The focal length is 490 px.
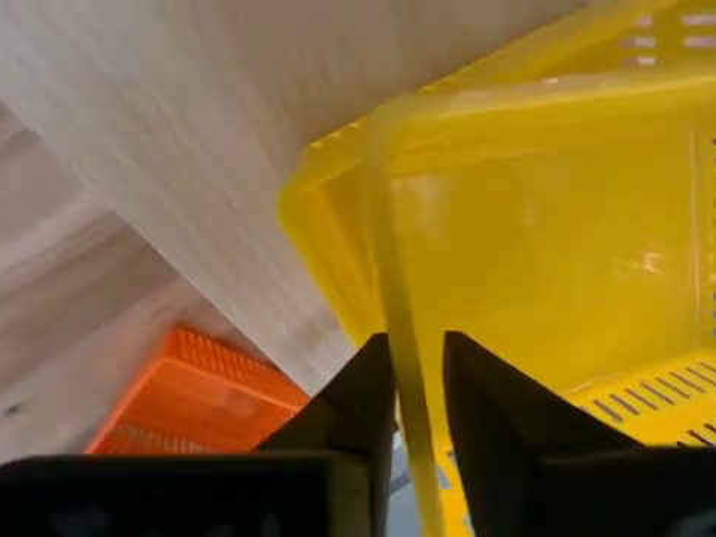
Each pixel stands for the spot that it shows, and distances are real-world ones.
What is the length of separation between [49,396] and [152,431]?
0.079 m

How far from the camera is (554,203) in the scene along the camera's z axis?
17.0cm

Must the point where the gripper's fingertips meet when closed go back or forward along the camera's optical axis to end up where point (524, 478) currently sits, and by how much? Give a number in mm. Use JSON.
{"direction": "back", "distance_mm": 47}

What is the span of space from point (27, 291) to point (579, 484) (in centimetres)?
35.4

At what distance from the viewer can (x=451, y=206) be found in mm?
160

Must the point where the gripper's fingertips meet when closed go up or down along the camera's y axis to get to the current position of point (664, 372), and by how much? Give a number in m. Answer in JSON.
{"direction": "down", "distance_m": 0.026}

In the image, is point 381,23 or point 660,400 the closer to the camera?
point 381,23

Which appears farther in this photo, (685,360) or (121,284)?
(121,284)

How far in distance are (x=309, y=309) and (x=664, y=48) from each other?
0.168 m

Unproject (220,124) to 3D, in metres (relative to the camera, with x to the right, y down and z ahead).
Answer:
(-0.046, -0.048, 0.163)

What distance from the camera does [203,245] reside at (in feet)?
0.594

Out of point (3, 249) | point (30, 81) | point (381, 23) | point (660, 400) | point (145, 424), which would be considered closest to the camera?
point (30, 81)

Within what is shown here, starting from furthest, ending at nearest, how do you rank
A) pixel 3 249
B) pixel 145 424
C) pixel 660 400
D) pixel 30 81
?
pixel 145 424
pixel 3 249
pixel 660 400
pixel 30 81

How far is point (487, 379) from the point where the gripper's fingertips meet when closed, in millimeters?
30

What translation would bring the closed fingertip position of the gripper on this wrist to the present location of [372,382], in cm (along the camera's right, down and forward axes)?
(-1.2, -0.1, -3.1)

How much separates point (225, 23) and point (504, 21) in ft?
0.326

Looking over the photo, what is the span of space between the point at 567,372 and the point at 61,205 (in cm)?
29.5

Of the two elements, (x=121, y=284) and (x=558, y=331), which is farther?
(x=121, y=284)

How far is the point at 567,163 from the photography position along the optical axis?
0.166 meters

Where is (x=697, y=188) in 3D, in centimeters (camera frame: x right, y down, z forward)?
(13.5, -3.2, 18.7)

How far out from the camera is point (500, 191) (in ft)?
0.532

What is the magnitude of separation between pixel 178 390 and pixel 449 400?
1.090 feet

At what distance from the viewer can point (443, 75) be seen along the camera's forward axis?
0.583 feet

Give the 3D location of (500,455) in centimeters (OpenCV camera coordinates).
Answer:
(2.1, 2.7, 7.0)

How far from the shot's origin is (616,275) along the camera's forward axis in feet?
0.626

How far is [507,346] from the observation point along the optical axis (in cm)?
18.7

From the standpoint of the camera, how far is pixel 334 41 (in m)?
0.162
